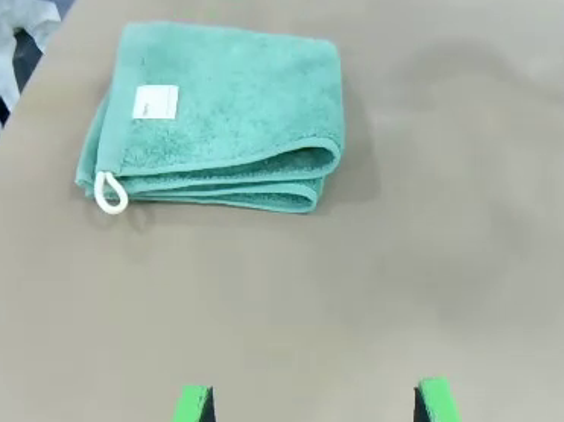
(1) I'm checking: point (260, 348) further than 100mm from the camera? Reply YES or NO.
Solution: YES
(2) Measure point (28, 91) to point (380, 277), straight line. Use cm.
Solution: 33.1
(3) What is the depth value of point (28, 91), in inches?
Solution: 17.2
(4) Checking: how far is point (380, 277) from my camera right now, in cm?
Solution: 34.3
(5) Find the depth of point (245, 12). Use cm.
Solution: 51.5
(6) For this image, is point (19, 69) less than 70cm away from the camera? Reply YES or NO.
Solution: NO
